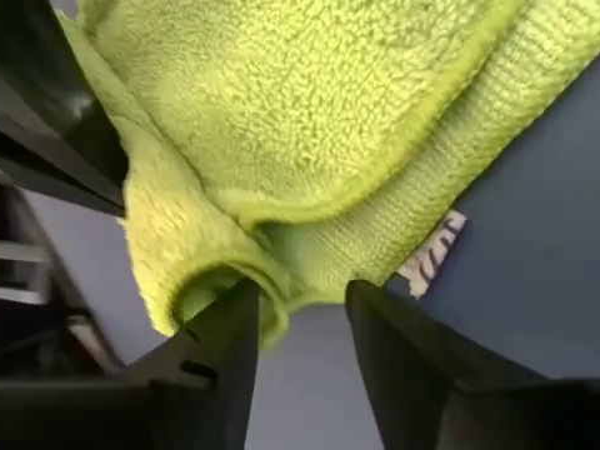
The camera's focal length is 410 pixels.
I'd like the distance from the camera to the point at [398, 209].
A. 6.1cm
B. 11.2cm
B
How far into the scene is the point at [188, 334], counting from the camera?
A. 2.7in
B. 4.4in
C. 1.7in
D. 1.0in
A
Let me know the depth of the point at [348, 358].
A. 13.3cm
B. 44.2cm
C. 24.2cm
A
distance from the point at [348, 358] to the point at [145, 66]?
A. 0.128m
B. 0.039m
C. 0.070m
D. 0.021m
A
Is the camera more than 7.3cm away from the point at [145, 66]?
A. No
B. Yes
B
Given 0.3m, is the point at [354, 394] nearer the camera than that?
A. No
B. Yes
B
